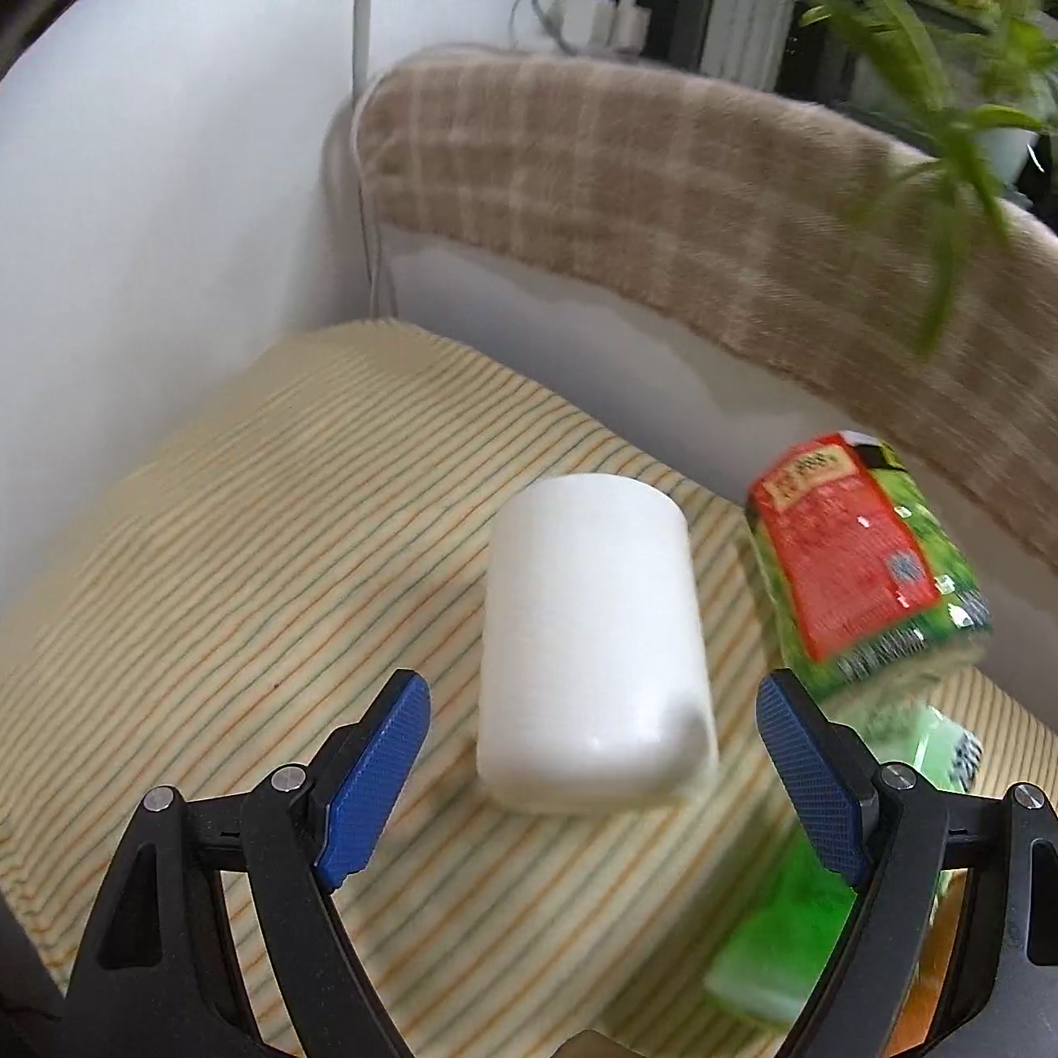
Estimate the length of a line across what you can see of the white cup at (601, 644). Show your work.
True span ≈ 6.4 cm
Edges: (482, 644), (704, 644)
Apparent span = 704 - 482 = 222 px
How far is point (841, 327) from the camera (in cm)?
19.0
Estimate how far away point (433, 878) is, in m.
0.138
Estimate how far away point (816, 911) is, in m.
0.102
